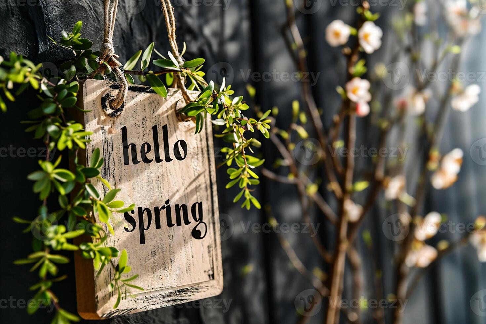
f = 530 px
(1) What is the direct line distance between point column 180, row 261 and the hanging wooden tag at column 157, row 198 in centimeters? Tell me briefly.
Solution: approx 6.0cm
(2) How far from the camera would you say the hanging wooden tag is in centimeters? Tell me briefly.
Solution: I'd estimate 45.9cm.
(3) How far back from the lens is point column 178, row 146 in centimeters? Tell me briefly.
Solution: That's 48.0cm.
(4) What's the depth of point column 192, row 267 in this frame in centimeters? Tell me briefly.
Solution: About 47.1cm from the camera.
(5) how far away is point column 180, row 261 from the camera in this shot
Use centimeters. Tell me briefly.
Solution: It's roughly 46.4cm from the lens.
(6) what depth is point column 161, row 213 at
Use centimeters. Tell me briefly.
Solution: I'd say 46.0cm.
